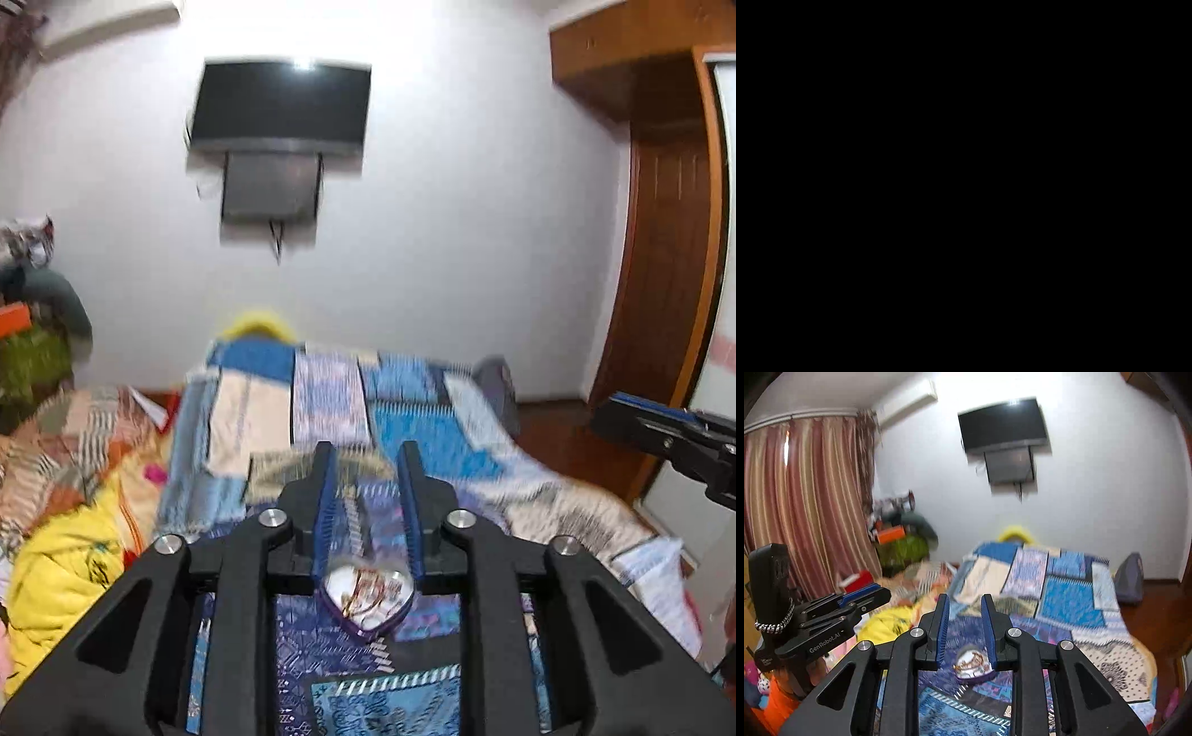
Q: Can you tell how much farther the camera is from the bed at (1066,596) than from the surface at (985,649)? No need to be exact.
A: Around 20 cm
Q: Please compare the surface at (866,504) and the surface at (943,683) and say which is nearer to the camera.
A: The surface at (943,683)
Q: Is the camera closer to the surface at (833,557) than to the surface at (1100,620)? (yes/no)
A: No
Q: For this image, determine the depth of the surface at (856,503). No need to be exact.
A: Around 169 cm
